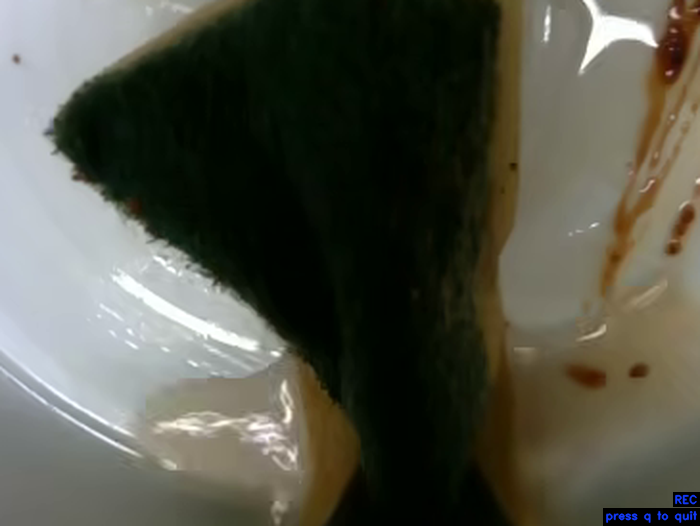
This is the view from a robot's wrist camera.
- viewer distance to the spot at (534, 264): 97 mm
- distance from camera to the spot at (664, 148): 89 mm
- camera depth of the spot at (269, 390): 109 mm
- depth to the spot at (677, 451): 103 mm
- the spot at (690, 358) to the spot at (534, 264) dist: 32 mm
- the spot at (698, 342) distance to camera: 98 mm
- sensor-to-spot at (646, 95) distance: 88 mm
